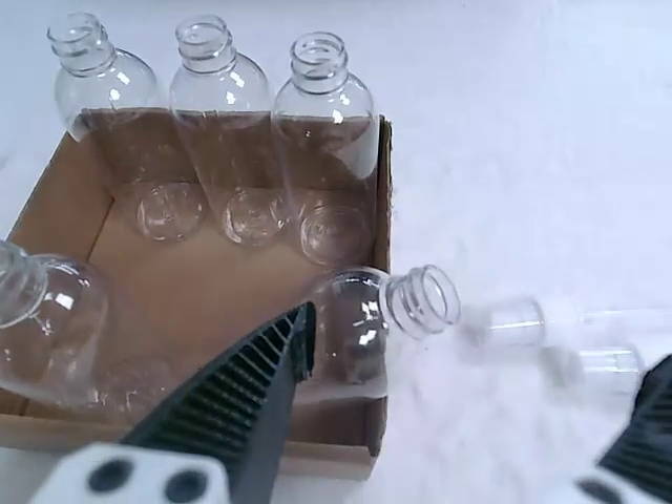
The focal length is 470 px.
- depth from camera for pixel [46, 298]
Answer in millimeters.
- 136 millimeters
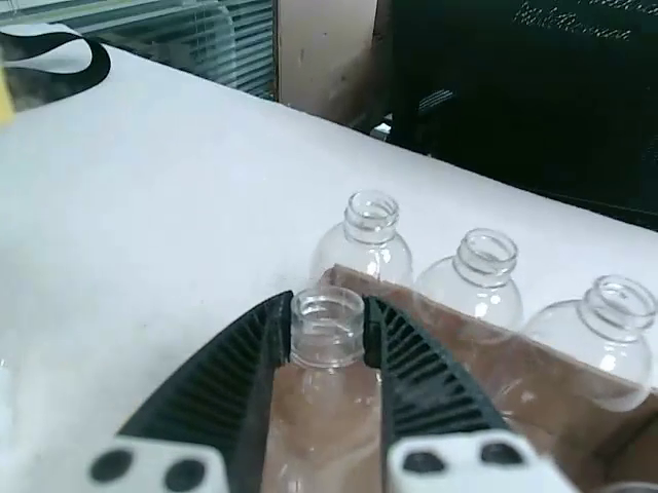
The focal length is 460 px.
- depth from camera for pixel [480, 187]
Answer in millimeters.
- 402 millimeters
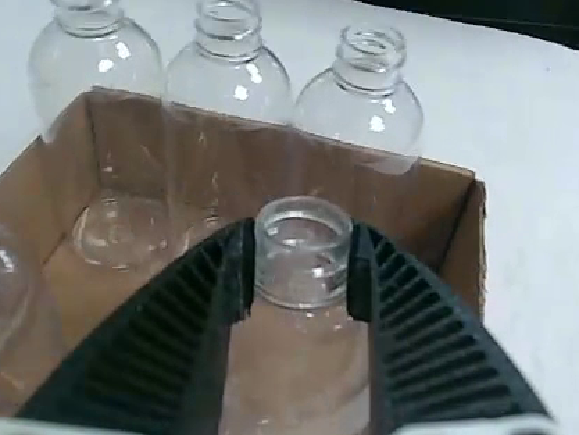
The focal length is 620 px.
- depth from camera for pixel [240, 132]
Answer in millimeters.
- 198 millimeters
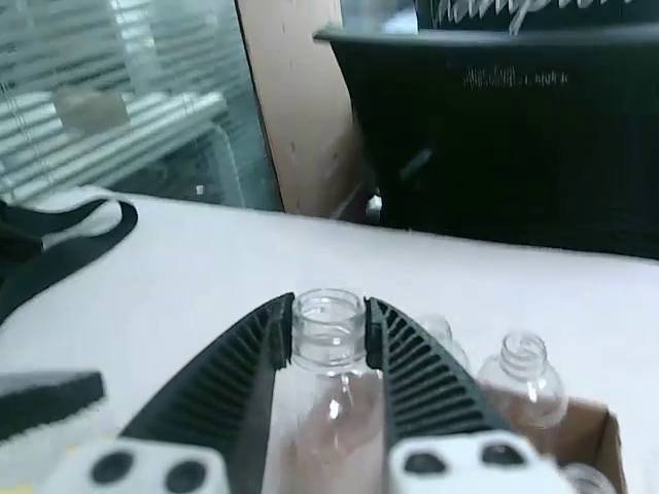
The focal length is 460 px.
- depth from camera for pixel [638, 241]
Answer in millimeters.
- 567 millimeters
